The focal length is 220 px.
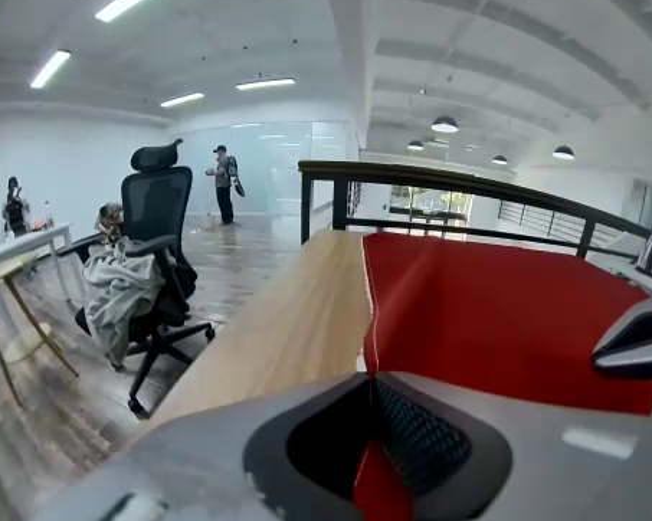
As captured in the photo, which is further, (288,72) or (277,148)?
(277,148)

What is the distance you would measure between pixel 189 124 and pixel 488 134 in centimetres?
917.0

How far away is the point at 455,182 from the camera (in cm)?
76.9

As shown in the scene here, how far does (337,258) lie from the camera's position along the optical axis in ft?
1.874

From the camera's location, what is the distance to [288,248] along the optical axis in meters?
3.213

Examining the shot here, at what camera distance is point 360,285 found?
436mm

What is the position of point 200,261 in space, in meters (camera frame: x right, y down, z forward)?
(-1.632, 0.005, 2.723)

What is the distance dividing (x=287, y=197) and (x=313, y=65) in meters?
3.195

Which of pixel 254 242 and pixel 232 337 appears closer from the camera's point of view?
pixel 232 337

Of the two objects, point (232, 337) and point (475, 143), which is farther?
point (475, 143)

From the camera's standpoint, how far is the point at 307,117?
4.896 meters

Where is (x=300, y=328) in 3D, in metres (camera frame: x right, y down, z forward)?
(-0.039, 0.098, 0.308)

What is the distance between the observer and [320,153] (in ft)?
16.883

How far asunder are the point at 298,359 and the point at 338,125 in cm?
573.5

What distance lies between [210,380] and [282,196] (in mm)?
5757

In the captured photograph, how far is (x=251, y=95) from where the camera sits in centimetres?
469.5

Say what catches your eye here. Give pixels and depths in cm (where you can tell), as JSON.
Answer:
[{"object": "person", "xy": [226, 184], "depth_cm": 444.9}, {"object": "black office chair", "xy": [164, 264], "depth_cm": 82.5}, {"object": "black railing", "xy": [472, 187], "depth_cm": 76.5}, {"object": "desk", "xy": [9, 305]}]

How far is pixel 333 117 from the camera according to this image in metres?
4.784
